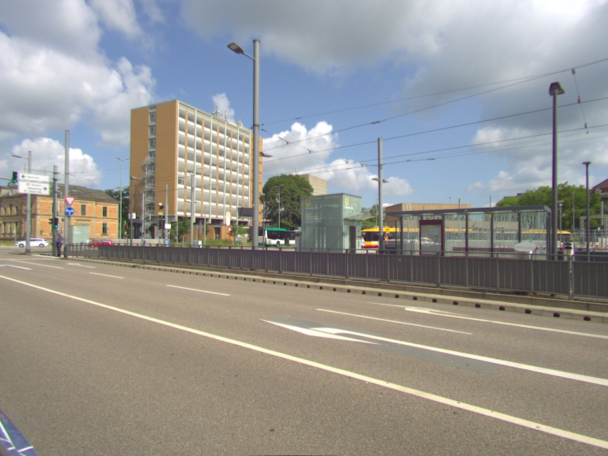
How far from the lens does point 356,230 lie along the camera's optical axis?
1055 inches

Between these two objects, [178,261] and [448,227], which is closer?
[178,261]

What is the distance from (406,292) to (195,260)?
10187 millimetres

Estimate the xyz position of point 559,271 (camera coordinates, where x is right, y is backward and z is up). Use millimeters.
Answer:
(5539, -8338, -915)

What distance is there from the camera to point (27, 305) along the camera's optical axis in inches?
304

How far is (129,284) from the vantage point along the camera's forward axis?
1200 cm

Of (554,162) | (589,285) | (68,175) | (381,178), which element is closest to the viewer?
(589,285)

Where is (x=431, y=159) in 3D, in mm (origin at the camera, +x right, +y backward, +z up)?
(6431, -19233, 3348)

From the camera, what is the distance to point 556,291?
27.5ft

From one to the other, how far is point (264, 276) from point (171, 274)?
4.83 m

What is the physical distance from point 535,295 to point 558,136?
346 cm

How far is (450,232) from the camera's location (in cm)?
2044

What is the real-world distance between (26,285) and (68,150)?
20615 mm

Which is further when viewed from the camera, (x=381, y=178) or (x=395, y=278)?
(x=381, y=178)

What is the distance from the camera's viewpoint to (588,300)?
7.93 m

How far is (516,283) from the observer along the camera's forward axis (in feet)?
29.1

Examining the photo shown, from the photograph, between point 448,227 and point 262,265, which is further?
point 448,227

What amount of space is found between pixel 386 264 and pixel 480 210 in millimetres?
9135

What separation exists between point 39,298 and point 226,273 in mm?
7216

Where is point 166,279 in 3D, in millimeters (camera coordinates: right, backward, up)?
(-5008, -13731, -1826)

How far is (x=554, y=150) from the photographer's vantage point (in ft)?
28.1

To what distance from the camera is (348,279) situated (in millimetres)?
11721

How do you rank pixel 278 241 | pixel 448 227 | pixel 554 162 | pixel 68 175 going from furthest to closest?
pixel 278 241, pixel 68 175, pixel 448 227, pixel 554 162
